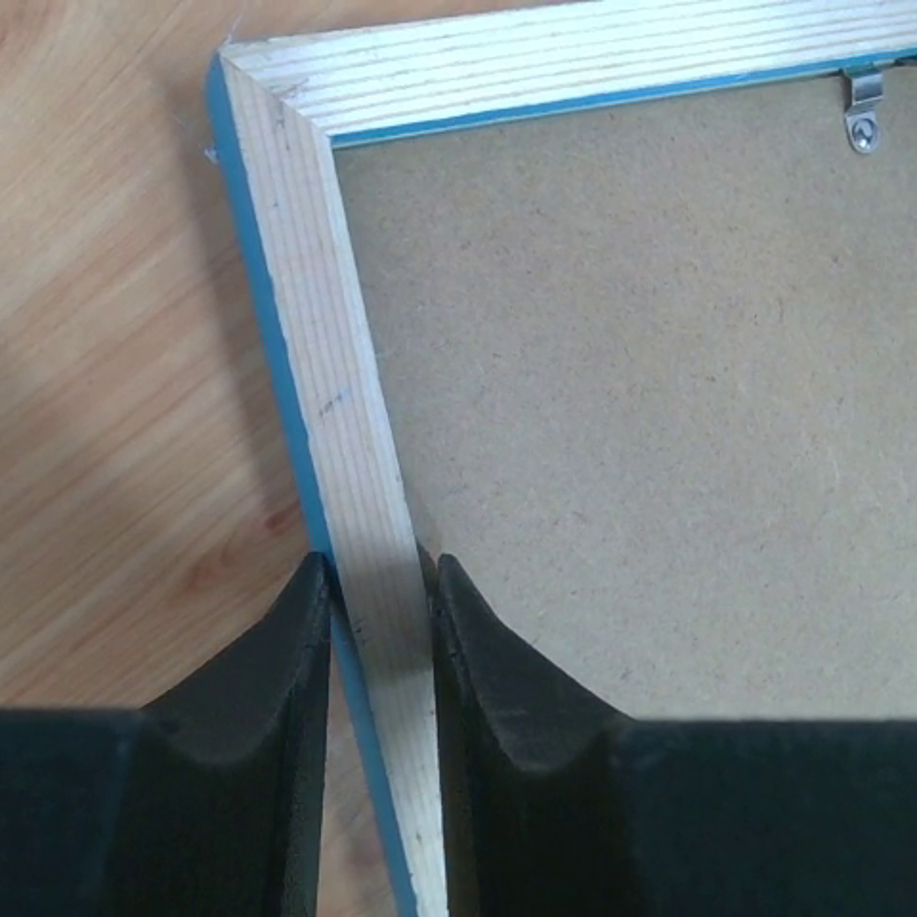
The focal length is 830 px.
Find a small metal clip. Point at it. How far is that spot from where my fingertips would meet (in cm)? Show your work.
Where the fingertips would meet: at (388, 570), depth ~ 14.9 cm
Small metal clip: at (864, 81), depth ~ 16.7 cm
Forward = object depth - fingertip depth = 16.7 - 14.9 = 1.8 cm
Right of the fingertips ~ 9.7 cm
Down from the fingertips ~ -9.8 cm
Straight-line distance = sqrt(forward**2 + right**2 + down**2) = sqrt(1.8**2 + 9.7**2 + (-9.8)**2) = 13.9 cm
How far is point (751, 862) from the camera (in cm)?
3.1
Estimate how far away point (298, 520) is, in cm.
15.2
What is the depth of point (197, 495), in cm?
14.6
